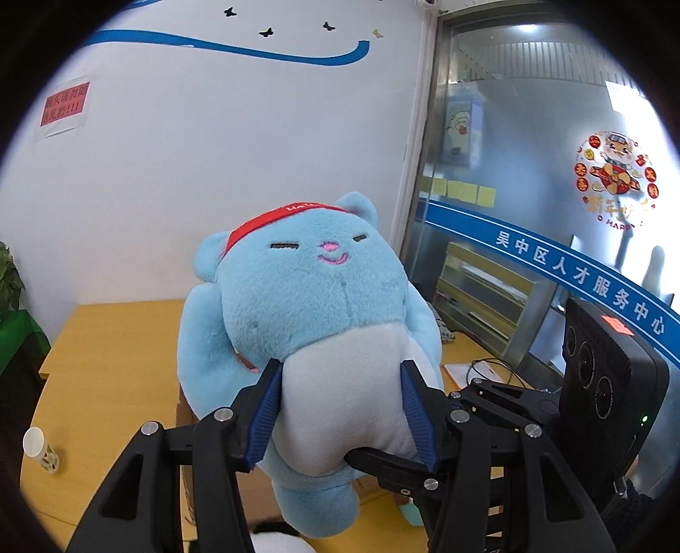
<question>What is the true 3D distance from the spot at (233, 340) to the spot at (372, 240) in centimeters? Return JSON.</question>
<answer>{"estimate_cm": 8.5}</answer>
<question>Say the depth of the spot at (542, 379). Report lengths in centimeters. Return JSON.</question>
<answer>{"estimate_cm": 63.1}</answer>
<question>I want to know how far the spot at (188, 269) is from the camera. Report lengths in centimeters. Return JSON.</question>
<answer>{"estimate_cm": 78.1}</answer>
<question>For this photo, is the spot at (184, 433) or the spot at (233, 340) closer to the camera? Return JSON.</question>
<answer>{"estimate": "spot at (184, 433)"}</answer>
<question>How far from the spot at (310, 516) is the spot at (184, 433) in centimeters? Return JSON.</question>
<answer>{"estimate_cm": 9.1}</answer>
